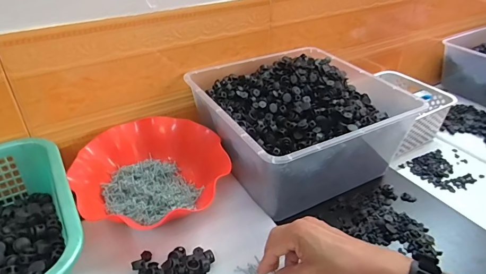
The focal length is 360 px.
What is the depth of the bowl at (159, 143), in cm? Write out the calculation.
Endpoints: (66, 171), (231, 170)
Real size ≈ 25.7 cm
Size in pixels = sqrt((231 - 66)^2 + (171 - 170)^2) = 165 px
Depth = focal length * real size / size in pixels = 360 * 25.7 / 165 = 56.1 cm
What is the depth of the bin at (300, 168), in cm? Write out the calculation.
Endpoints: (240, 182), (424, 100)
Real size ≈ 35.6 cm
Size in pixels = sqrt((424 - 240)^2 + (182 - 100)^2) = 201 px
Depth = focal length * real size / size in pixels = 360 * 35.6 / 201 = 63.8 cm
